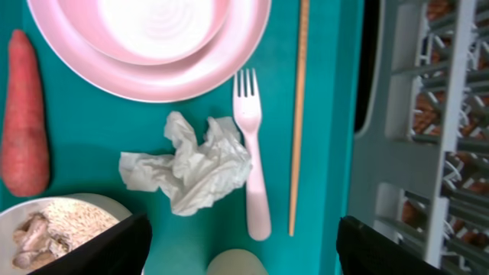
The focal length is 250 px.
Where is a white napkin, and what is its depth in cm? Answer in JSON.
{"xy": [197, 176], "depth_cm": 19.0}
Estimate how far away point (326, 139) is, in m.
0.243
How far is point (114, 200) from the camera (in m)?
0.215
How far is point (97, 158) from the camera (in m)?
0.218
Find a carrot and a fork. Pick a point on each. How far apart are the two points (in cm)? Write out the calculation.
Carrot: pixel (24, 174), depth ~ 18.7 cm
Fork: pixel (247, 105), depth ~ 22.3 cm
Difference across the image ~ 17.9 cm
Depth difference = 22.3 - 18.7 = 3.6 cm
Distance = sqrt(difference across the image**2 + depth difference**2) = sqrt(17.9**2 + 3.6**2) = 18.3 cm
